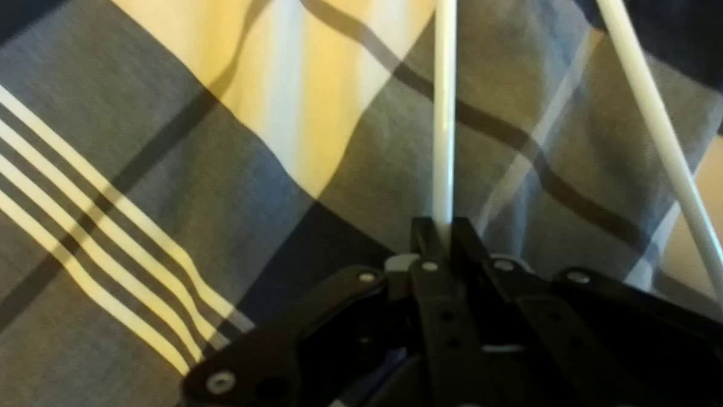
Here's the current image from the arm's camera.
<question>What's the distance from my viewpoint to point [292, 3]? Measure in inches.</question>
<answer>8.4 in</answer>
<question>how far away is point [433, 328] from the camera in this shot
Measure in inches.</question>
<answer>3.7 in</answer>
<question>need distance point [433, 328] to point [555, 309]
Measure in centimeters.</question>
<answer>2.9 cm</answer>
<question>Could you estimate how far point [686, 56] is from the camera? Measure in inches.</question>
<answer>8.7 in</answer>
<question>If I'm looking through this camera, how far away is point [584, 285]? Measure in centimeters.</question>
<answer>11.6 cm</answer>
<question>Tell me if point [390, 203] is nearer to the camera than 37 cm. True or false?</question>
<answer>true</answer>
